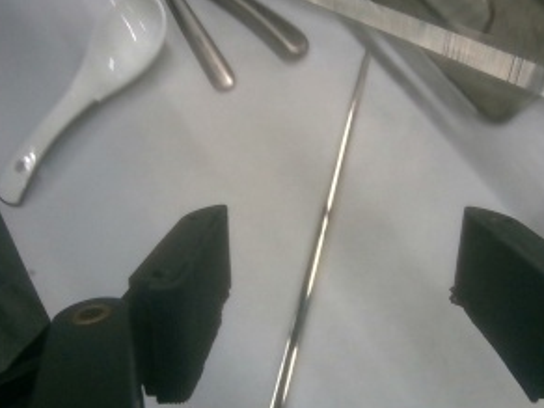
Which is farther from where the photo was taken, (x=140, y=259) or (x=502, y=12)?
(x=140, y=259)

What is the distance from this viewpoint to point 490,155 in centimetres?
20.6

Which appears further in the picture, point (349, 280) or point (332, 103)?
point (332, 103)

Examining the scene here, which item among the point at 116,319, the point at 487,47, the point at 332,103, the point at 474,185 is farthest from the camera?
the point at 332,103

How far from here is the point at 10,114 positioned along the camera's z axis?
0.239m

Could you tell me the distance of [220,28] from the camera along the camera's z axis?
245 mm

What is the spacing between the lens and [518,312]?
7.3 centimetres

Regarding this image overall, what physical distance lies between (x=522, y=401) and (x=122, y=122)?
244mm

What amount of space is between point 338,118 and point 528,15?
0.099 m

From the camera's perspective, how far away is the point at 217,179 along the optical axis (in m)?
0.216

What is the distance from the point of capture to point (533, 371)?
0.069 metres

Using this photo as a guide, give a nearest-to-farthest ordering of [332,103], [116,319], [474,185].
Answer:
[116,319] < [474,185] < [332,103]

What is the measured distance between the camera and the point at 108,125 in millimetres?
232

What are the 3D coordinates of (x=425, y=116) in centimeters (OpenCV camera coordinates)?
(8.5, -4.8, 21.6)

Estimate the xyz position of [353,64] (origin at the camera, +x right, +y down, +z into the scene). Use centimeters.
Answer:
(4.7, -8.0, 23.0)

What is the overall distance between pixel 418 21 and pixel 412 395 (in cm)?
19.1

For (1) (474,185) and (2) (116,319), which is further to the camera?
(1) (474,185)

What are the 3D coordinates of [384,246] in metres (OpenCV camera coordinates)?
(0.056, 0.021, 0.197)

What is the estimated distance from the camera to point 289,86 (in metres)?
0.229

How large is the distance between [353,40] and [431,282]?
0.144m

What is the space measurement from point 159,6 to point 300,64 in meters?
0.084

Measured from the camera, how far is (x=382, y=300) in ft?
0.623

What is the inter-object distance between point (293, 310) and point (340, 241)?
0.041 meters
